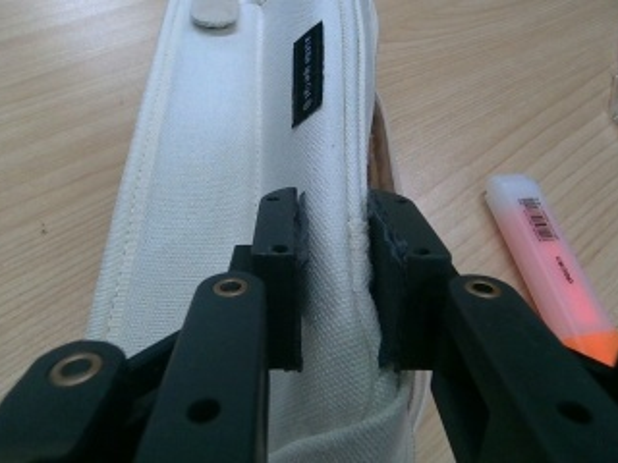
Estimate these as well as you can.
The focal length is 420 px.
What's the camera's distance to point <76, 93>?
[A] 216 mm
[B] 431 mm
A
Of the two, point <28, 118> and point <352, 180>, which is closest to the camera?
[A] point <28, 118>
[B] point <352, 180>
B
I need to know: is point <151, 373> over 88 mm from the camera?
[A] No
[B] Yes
A
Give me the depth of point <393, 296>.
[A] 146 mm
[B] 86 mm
B
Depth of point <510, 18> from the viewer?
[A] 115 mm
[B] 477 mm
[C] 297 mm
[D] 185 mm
C
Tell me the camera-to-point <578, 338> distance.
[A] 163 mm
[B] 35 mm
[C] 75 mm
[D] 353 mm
A
